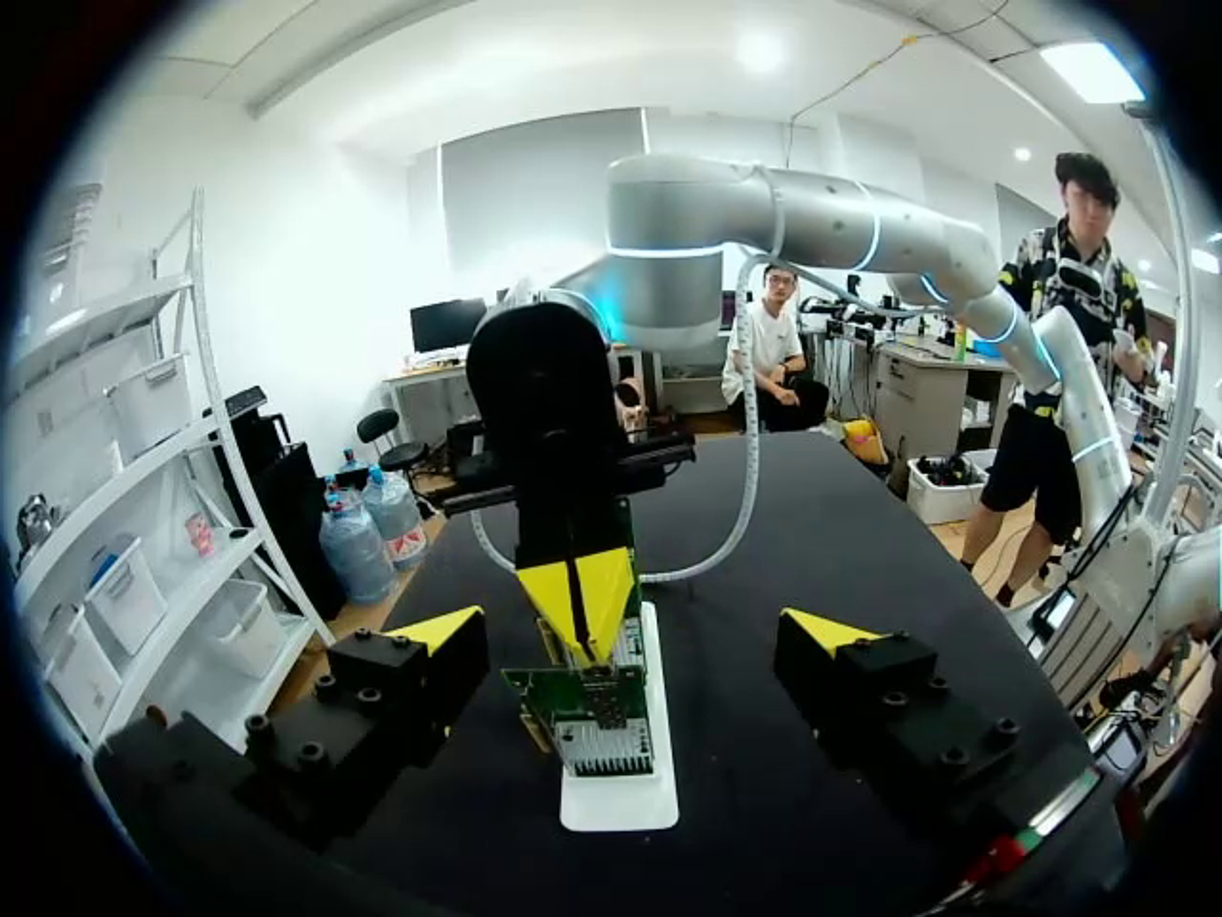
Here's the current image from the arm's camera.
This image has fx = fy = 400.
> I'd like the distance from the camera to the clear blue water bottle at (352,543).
approx. 131.4 cm
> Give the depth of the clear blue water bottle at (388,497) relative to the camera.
approx. 153.2 cm
